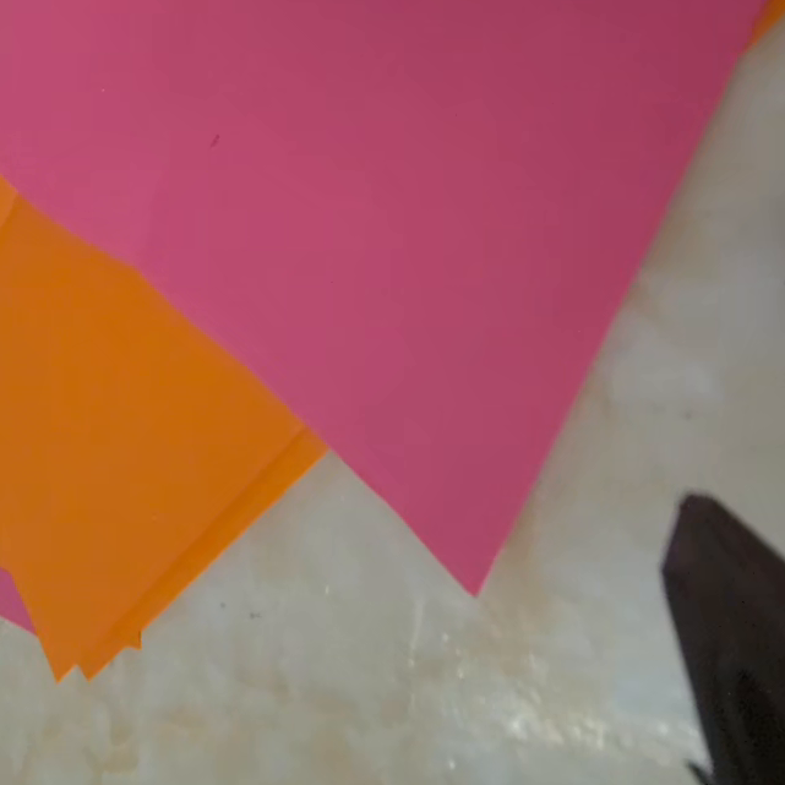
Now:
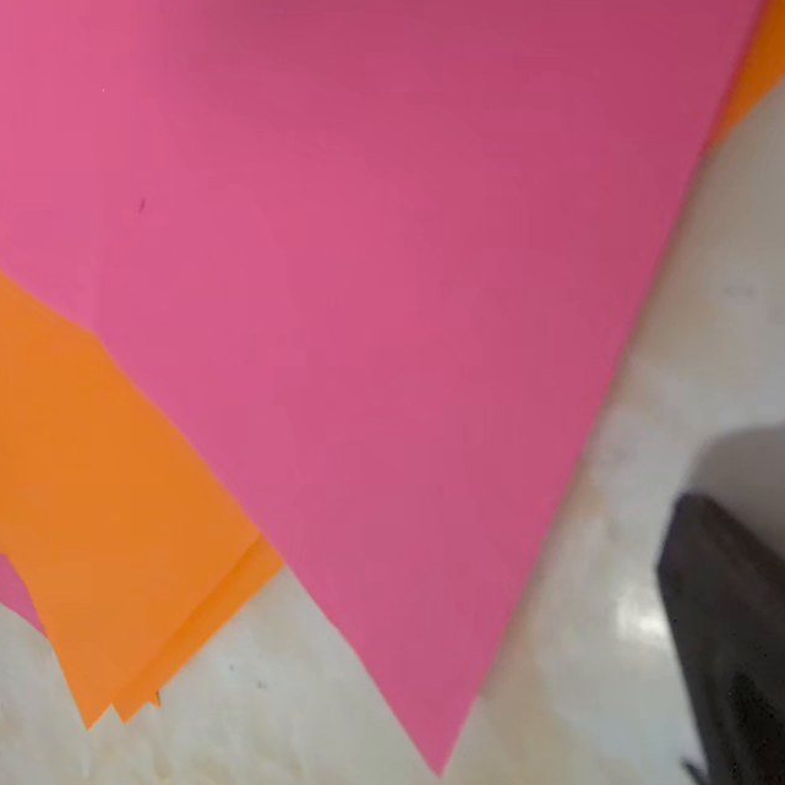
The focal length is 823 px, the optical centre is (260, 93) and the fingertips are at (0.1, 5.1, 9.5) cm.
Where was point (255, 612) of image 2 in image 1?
[255, 539]
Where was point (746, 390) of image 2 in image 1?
[714, 291]
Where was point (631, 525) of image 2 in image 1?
[621, 405]
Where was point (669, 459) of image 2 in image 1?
[656, 353]
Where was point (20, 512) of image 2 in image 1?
[1, 477]
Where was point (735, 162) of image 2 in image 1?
[720, 126]
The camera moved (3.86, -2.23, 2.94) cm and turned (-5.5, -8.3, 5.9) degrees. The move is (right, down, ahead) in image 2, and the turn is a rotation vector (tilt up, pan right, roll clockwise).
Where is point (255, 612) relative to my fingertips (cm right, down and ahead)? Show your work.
Same point in image 1: (255, 539)
Lens distortion: small
Without the rotation = (255, 539) rotated by (5.5, 8.3, -5.9) degrees = (413, 439)
Shift in y = 439 - 612 = -173 px
Pixels from centre = 439 - 93 = 346 px
Depth = (focal length * move down - pixels from centre * move ahead) / shift = (823 * (-2.23) - 346 * 2.94) / (-173) = (-1835.29 - 1017.24) / (-173) = -2852.53 / (-173) = 16.5 cm
Right of the camera ≈ -0.1 cm
Down from the camera ≈ 9.7 cm
From the fingertips = (right, down, depth) - fingertips = (-0.1, 9.7, 16.5) - (0.1, 5.1, 9.5) = (-0.2, 4.6, 7.0) cm
If I closed now, would that point be between the fingertips? no
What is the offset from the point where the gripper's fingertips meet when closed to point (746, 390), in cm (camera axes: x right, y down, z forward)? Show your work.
Same point in image 1: (714, 291)
Lens distortion: small
Without the rotation = (714, 291) rotated by (5.5, 8.3, -5.9) degrees = (891, 167)
Shift in y = 167 - 390 = -223 px
Pixels from centre = 167 - 93 = 74 px
Depth = (focal length * move down - pixels from centre * move ahead) / shift = (823 * (-2.23) - 74 * 2.94) / (-223) = (-1835.29 - 217.56) / (-223) = -2052.85 / (-223) = 9.2 cm
Right of the camera ≈ 5.5 cm
Down from the camera ≈ 3.1 cm
From the fingertips = (right, down, depth) - fingertips = (5.5, 3.1, 9.2) - (0.1, 5.1, 9.5) = (5.4, -2.0, -0.3) cm
If I closed now, would that point be between the fingertips? no
